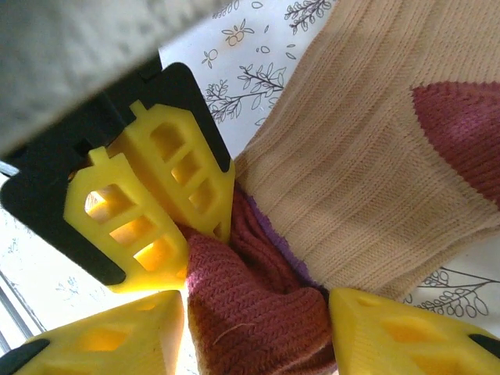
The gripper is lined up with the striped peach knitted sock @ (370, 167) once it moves 0.04 m to the right and 0.04 m up.
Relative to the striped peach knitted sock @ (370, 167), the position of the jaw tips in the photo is lower.
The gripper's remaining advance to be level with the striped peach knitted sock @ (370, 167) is 0.02 m.
